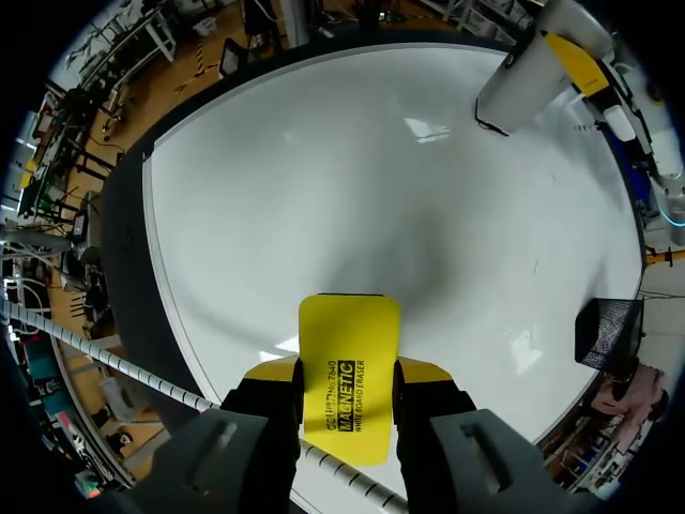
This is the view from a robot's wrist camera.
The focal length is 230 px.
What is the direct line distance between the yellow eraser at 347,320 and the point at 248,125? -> 19.9 cm
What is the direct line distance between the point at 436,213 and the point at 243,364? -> 20.2 cm
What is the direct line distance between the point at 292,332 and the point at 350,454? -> 10.0 cm
